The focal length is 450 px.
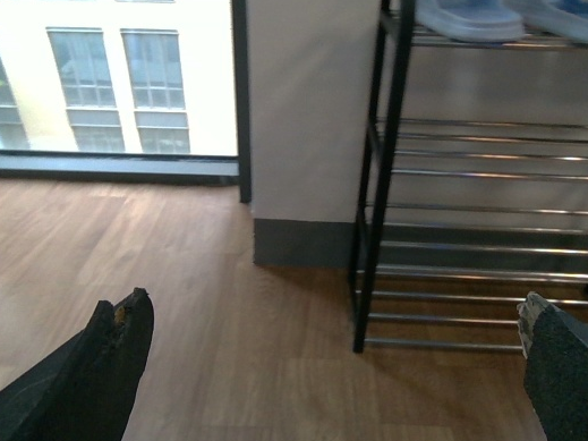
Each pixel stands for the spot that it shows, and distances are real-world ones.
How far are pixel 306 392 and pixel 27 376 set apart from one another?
63.8 centimetres

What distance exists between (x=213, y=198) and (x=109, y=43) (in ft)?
1.585

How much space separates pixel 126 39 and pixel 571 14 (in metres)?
1.007

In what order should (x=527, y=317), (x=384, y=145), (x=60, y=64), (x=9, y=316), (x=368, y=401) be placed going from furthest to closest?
(x=60, y=64) > (x=9, y=316) > (x=368, y=401) > (x=384, y=145) > (x=527, y=317)

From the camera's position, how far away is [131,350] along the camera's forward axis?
0.288 feet

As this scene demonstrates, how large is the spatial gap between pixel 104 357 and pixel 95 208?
1116mm

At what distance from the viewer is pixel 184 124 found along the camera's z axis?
124.7cm

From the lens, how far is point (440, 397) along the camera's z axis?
660mm

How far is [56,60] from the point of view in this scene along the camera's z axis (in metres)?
1.162

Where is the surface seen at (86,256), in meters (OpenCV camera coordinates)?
(-0.438, 0.077, 0.950)

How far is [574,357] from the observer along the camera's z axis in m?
0.081

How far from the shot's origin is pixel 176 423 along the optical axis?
62.6 centimetres

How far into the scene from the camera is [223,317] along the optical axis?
782 millimetres

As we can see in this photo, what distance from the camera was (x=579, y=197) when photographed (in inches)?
30.89

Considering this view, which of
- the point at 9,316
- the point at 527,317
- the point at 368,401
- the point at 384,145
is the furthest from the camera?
the point at 9,316

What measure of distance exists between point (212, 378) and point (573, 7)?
679 mm

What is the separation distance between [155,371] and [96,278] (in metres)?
0.289

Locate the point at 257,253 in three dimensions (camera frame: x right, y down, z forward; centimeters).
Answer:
(-7.0, 6.4, 88.2)

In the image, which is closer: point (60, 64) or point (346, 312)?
point (346, 312)

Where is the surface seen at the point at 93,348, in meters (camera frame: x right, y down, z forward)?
(-0.034, 0.022, 0.077)

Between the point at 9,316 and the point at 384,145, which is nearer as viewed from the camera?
the point at 384,145

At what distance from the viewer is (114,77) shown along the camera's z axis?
118.3 cm

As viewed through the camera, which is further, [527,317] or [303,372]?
[303,372]
